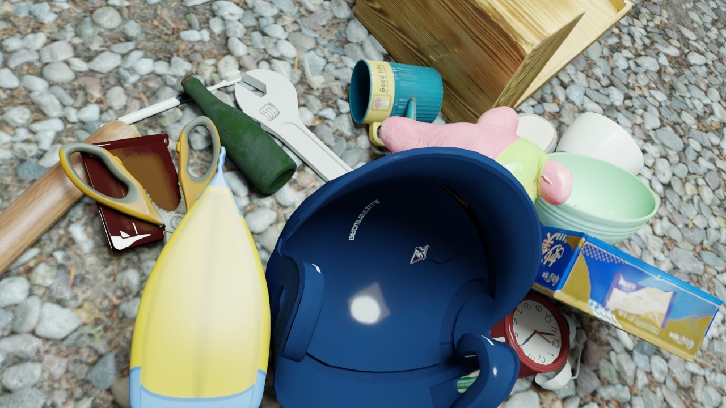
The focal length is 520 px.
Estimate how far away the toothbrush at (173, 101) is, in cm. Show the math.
Edge pixels: (122, 121), (240, 74)
Real size across the view ≈ 15.7 cm
Apparent size = √((240 − 122)² + (121 − 74)²) = 127 px
Distance = focal length × real size / apparent size = 520 × 15.7 / 127 = 64.3 cm
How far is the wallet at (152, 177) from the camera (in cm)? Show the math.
Edge pixels: (121, 139), (146, 244)
Real size across the view ≈ 11.4 cm
Apparent size = √((146 − 121)² + (244 − 139)²) = 108 px
Distance = focal length × real size / apparent size = 520 × 11.4 / 108 = 54.9 cm
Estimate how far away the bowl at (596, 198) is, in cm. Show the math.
Edge pixels: (538, 197), (642, 227)
Real size across the view ≈ 13.5 cm
Apparent size = √((642 − 538)² + (227 − 197)²) = 108 px
Distance = focal length × real size / apparent size = 520 × 13.5 / 108 = 65.0 cm
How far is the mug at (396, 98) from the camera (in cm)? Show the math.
Edge pixels: (348, 99), (442, 99)
Real size across the view ≈ 12.8 cm
Apparent size = 442 − 348 = 94 px
Distance = focal length × real size / apparent size = 520 × 12.8 / 94 = 70.8 cm
